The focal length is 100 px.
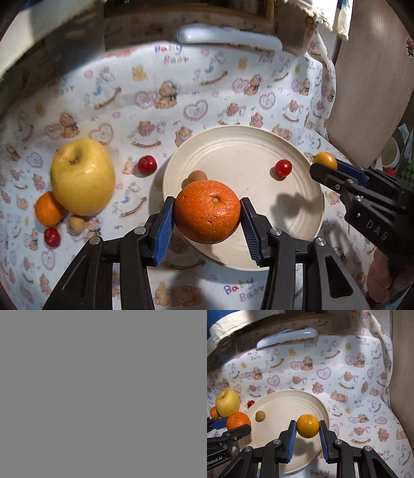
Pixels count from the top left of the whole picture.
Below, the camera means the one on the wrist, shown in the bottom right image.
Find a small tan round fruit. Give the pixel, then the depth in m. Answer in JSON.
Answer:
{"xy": [260, 416], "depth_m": 0.200}

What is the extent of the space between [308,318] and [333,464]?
1.283 ft

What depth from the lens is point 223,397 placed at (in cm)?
20.4

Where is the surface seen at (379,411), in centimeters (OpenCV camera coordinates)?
(19.1, 4.5, 22.1)

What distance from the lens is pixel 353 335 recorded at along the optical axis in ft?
0.62

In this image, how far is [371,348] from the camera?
0.642 feet

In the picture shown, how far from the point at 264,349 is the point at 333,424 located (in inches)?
8.81

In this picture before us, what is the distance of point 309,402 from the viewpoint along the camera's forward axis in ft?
0.74

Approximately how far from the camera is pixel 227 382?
22.9cm

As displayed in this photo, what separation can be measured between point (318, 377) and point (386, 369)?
20.0 centimetres

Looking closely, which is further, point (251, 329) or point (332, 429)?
point (251, 329)

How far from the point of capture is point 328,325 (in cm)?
25.3

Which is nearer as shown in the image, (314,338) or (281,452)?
(281,452)

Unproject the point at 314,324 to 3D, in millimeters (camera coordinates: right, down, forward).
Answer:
(13, -222, 259)

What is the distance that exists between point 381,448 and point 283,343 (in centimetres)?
29.6

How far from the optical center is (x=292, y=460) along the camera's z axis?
13.5 centimetres

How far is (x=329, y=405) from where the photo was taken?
0.766 ft

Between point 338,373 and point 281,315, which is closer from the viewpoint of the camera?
point 338,373
